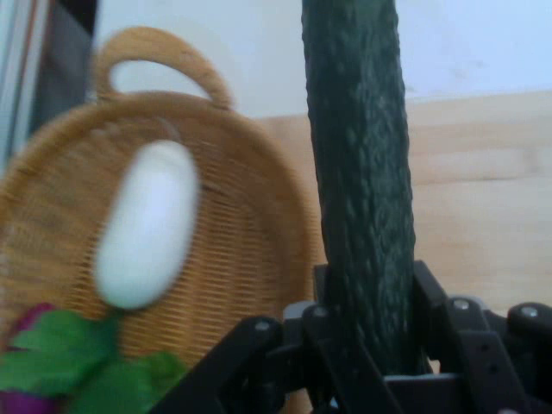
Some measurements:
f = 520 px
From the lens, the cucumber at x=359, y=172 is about 15 cm away.
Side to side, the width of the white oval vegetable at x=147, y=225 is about 6 cm.
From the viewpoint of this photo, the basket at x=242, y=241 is 41 cm away.
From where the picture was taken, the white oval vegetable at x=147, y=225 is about 37 cm away.
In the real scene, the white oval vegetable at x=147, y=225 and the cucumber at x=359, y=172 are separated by 25 cm, point to point.
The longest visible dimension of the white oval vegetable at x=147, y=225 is 13 cm.
